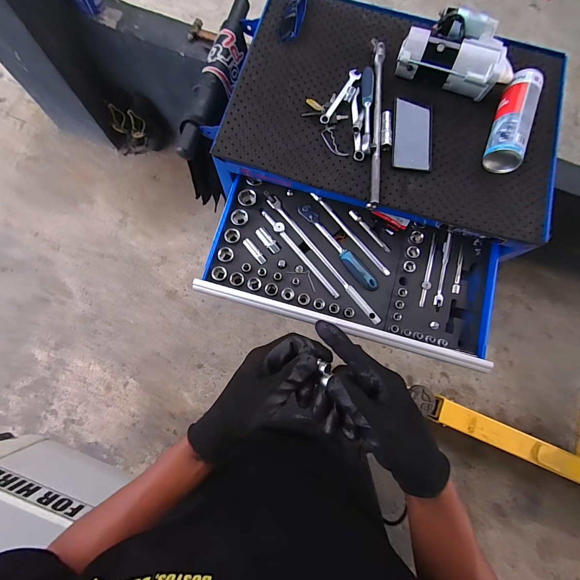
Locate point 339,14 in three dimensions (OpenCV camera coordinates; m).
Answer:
(0.111, -0.620, 0.701)

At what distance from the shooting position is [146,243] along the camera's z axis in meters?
1.583

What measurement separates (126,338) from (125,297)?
202 mm

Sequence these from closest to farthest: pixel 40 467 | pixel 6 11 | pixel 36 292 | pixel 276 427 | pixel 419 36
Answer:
pixel 276 427, pixel 419 36, pixel 40 467, pixel 6 11, pixel 36 292

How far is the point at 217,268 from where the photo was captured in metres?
0.651

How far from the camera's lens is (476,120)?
0.653m

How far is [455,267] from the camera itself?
2.233 ft

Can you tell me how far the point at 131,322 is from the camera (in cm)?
149.8

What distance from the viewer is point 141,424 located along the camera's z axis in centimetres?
141.3

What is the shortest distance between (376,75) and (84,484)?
1168 mm

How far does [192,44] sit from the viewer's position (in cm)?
121.2

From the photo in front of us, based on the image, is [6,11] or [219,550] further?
[6,11]

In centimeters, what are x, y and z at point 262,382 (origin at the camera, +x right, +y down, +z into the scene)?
(-2.9, 9.8, 33.0)

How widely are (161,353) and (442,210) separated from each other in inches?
52.70

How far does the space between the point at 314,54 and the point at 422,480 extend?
799mm

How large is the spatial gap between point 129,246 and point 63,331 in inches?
19.87

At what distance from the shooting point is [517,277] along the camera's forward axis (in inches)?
58.68

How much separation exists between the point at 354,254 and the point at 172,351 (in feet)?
3.709

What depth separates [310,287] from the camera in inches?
25.70

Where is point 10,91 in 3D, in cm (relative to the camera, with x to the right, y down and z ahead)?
(-161.5, -114.9, 180.1)

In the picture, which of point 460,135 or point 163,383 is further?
point 163,383

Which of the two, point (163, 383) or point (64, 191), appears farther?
point (64, 191)

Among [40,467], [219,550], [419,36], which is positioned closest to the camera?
[219,550]
